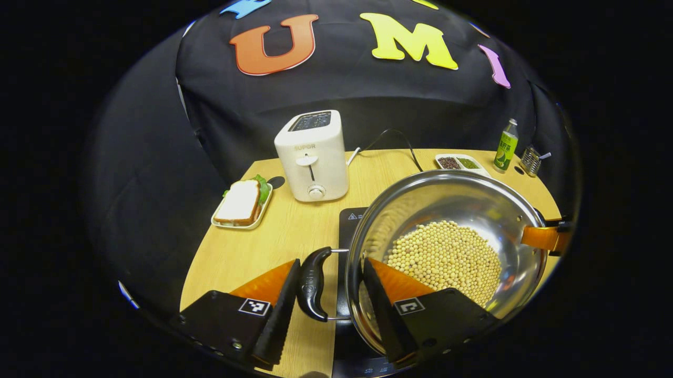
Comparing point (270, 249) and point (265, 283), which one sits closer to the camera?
point (265, 283)

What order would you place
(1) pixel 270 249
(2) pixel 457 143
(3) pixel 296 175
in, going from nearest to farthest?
(1) pixel 270 249 → (3) pixel 296 175 → (2) pixel 457 143

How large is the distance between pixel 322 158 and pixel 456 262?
26.7 cm

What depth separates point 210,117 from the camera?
43.1 cm

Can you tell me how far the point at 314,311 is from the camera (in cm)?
8.9

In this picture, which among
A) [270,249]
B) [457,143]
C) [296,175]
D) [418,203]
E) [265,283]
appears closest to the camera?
[265,283]

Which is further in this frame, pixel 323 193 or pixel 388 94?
pixel 388 94

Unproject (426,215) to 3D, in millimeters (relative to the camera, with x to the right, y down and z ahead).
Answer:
(123, 36, 198)

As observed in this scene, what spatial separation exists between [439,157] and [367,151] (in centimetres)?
22.6

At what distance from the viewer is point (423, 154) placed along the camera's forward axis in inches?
17.91

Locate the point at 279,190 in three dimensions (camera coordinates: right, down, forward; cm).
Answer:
(-13.2, -0.2, 39.3)

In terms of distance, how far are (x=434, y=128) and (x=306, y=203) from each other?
1.707 ft

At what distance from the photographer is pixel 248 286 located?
0.085 metres

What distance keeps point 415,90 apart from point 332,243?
1.808 ft

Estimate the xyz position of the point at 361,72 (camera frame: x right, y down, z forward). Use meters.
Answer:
(0.081, -0.401, 0.376)

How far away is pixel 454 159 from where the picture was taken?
0.398m

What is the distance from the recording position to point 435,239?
0.183m

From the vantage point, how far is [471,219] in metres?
0.184

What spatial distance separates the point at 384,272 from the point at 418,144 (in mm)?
565

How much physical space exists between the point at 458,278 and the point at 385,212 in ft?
0.441

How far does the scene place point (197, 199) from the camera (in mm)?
476

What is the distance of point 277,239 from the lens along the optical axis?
0.282 meters

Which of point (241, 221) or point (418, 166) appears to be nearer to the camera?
point (241, 221)
